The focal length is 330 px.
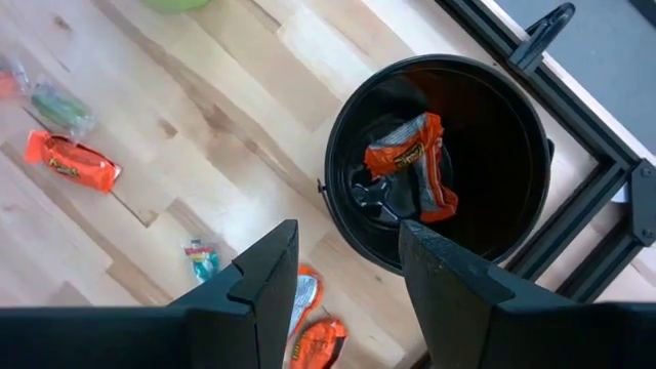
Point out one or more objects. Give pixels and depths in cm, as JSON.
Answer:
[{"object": "black cup", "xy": [482, 133], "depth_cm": 27.1}, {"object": "orange candy", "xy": [388, 159], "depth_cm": 30.1}]

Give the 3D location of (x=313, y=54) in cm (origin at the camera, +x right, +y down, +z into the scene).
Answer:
(-1.3, -12.5, 32.7)

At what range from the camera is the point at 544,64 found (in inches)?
12.33

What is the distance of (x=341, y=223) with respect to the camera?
210 millimetres

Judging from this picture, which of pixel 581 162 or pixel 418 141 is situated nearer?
pixel 418 141

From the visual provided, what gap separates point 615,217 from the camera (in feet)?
1.074

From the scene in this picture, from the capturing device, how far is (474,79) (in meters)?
0.226

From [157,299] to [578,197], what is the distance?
0.420 metres

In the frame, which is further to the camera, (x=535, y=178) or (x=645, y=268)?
(x=645, y=268)

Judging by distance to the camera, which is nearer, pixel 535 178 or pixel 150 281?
pixel 535 178

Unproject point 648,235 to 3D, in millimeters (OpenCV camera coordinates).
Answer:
(301, 50, 308)

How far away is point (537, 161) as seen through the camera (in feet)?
0.715

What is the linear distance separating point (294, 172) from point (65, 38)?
10.18 inches

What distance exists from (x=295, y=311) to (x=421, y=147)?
0.187 meters

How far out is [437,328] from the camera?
3.23 inches

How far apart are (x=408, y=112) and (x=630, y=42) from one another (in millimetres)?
1439

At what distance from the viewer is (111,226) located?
0.318 m

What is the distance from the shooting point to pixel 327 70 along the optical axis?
0.327 meters
